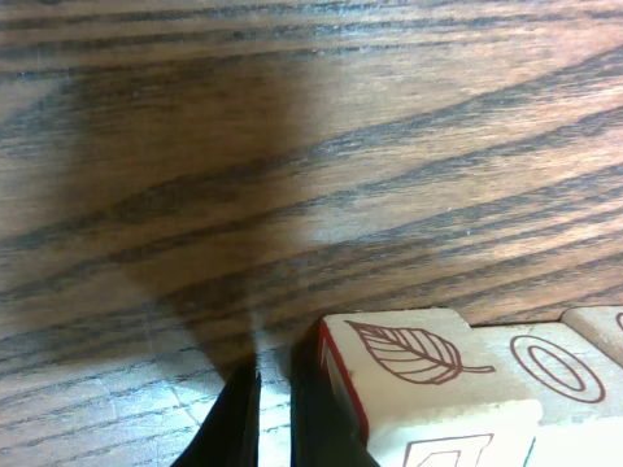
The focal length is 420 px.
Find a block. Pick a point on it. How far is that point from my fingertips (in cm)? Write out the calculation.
Where the fingertips would meet: at (263, 383), depth: about 9.5 cm
Block: at (443, 409), depth: about 6.7 cm
Forward = object depth - fingertip depth = 6.7 - 9.5 = -2.8 cm
Right of the fingertips: about 2.9 cm
Down from the fingertips: about -0.6 cm
Total distance = sqrt(forward^2 + right^2 + down^2) = sqrt((-2.8)^2 + 2.9^2 + (-0.6)^2) = 4.1 cm
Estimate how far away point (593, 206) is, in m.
0.090
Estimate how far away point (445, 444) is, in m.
0.068
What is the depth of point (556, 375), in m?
0.082
